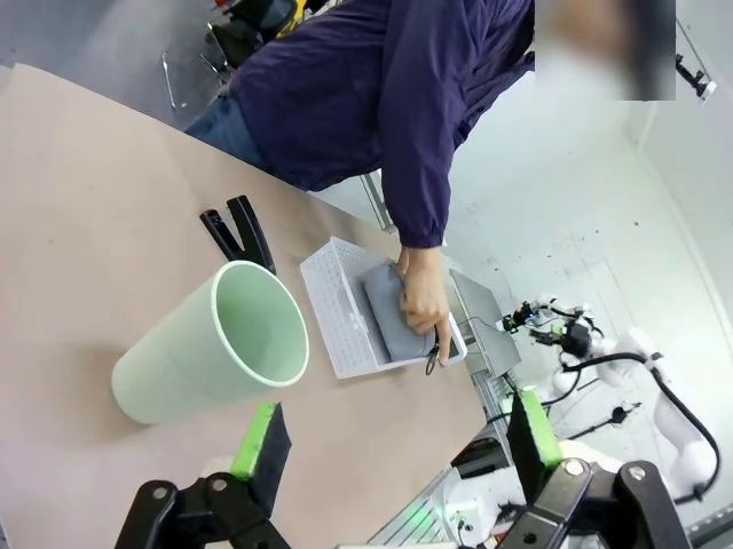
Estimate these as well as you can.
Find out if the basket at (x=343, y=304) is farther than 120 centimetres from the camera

no

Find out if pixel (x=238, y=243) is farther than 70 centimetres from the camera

no

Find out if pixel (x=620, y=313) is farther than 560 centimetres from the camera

no

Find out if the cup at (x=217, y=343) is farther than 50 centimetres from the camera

no

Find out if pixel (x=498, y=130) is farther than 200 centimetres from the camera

yes

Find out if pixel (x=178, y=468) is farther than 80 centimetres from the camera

no

